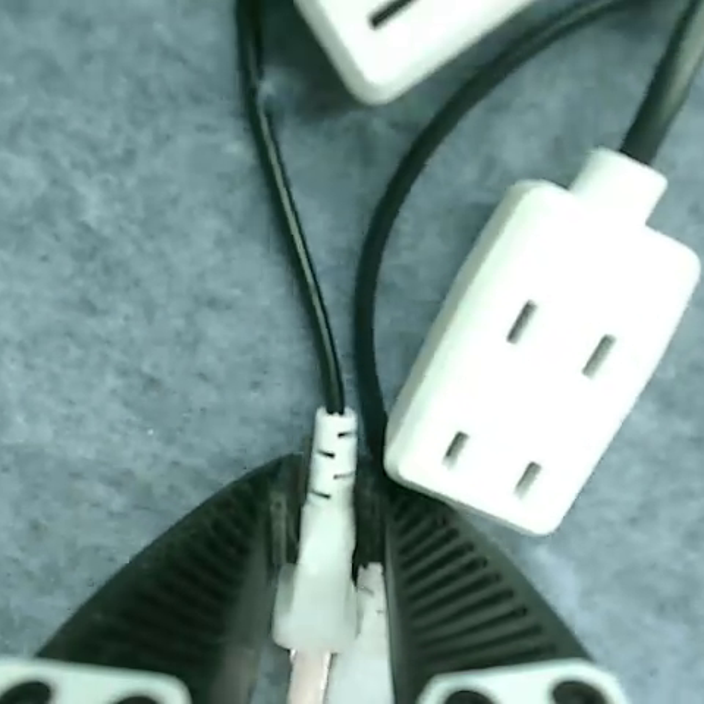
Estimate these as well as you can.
Which direction, left or right as seen in the image, should the white two-prong plug be nudged to get it closer to the white outlet socket?
a) left
b) right
Answer:
b)
If only the left half of the picture were kept, would the white outlet socket be cropped out?
a) yes
b) no
Answer:
a)
Trimming the image from the top edge downward, which of the white outlet socket or the white two-prong plug stays visible longer?
a) the white outlet socket
b) the white two-prong plug
Answer:
b)
